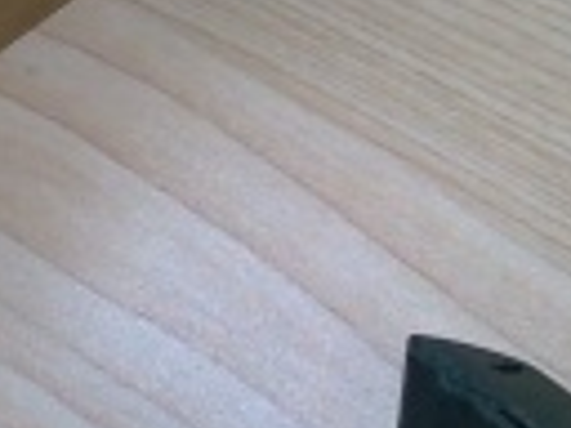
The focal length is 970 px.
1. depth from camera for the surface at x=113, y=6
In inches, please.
6.0
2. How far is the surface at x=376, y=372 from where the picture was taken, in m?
0.121
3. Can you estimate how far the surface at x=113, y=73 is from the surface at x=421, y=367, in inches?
3.0
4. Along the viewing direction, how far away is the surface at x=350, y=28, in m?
0.155
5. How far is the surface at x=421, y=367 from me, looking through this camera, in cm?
8.9
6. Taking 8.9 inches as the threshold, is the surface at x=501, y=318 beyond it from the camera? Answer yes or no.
no
